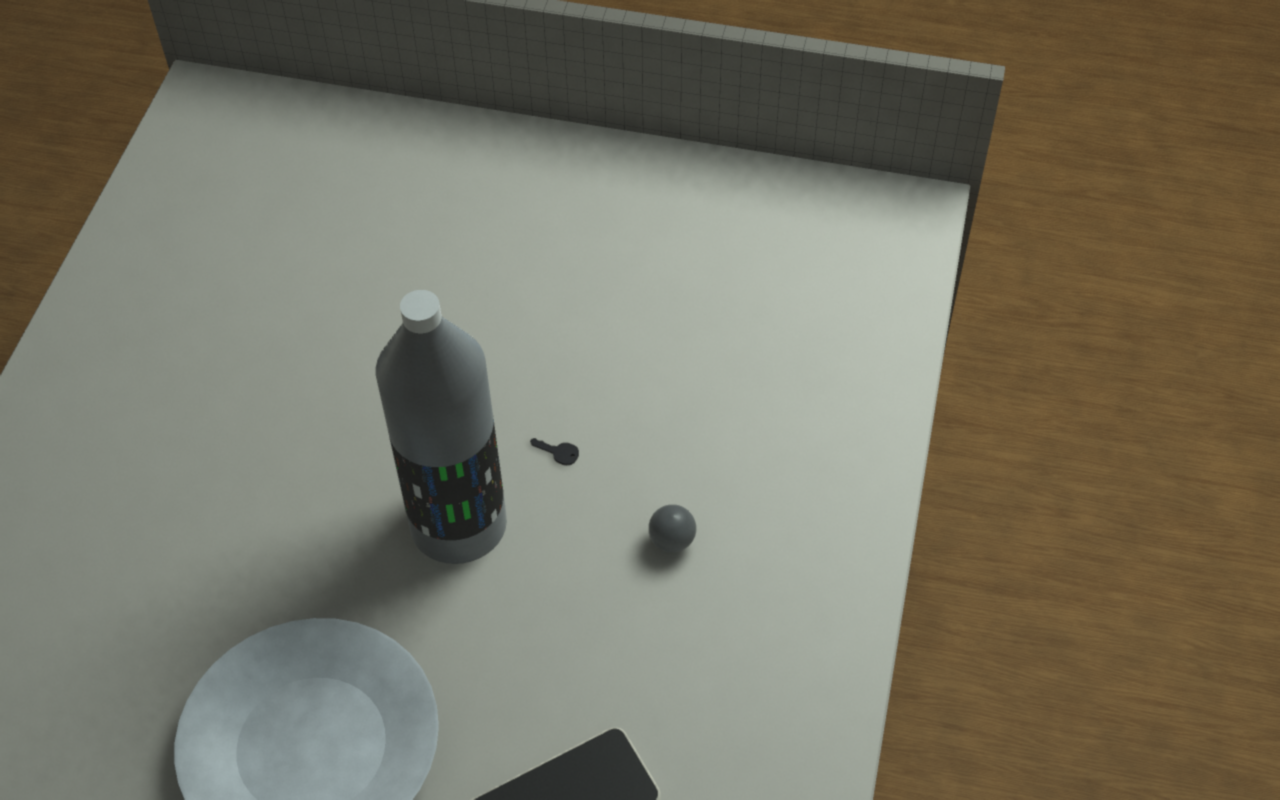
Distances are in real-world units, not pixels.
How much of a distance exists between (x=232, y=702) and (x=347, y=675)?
9.7 cm

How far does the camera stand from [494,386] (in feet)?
5.45

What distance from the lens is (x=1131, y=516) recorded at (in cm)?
230.9

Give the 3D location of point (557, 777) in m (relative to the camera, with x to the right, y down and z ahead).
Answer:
(-0.067, 0.308, 1.418)

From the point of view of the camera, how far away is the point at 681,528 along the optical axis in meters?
1.52

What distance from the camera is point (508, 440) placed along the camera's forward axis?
5.329 feet

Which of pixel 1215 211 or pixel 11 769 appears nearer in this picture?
pixel 11 769

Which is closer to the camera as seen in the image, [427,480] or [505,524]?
[427,480]

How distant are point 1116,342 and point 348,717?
56.05 inches

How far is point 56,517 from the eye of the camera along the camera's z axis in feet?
5.18

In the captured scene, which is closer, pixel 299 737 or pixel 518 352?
pixel 299 737

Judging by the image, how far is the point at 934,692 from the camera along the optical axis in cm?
216.1

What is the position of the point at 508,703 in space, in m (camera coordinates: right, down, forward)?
(-0.111, 0.256, 1.466)

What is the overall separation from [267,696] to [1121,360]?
1.44m

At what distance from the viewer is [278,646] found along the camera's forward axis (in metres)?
1.48

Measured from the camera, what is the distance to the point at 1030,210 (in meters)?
2.63

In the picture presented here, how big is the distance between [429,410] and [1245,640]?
128.9 centimetres
